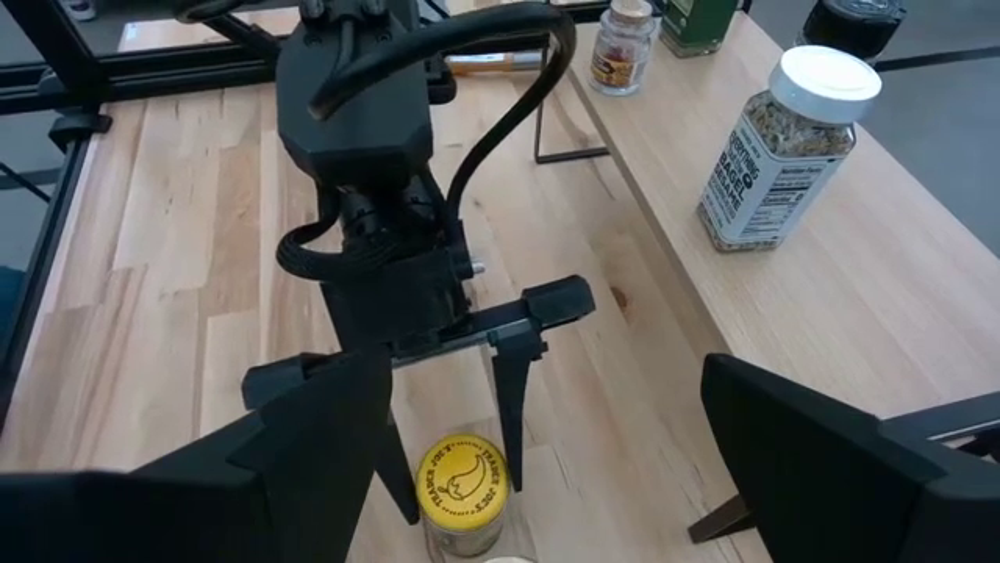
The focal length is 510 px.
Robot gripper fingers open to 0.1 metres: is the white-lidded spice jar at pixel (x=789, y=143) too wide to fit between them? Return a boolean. False
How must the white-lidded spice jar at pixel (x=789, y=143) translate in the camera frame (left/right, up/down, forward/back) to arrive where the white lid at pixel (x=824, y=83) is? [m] 0.006 metres to the right, 0.022 metres up, 0.016 metres back.
